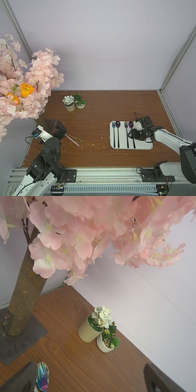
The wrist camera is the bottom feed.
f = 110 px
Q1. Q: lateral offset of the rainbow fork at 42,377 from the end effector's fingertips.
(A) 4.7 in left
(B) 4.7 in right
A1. (A)

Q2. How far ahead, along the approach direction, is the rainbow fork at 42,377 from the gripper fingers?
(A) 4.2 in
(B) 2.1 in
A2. (A)

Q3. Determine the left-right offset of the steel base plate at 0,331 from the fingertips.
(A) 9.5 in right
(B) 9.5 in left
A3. (B)

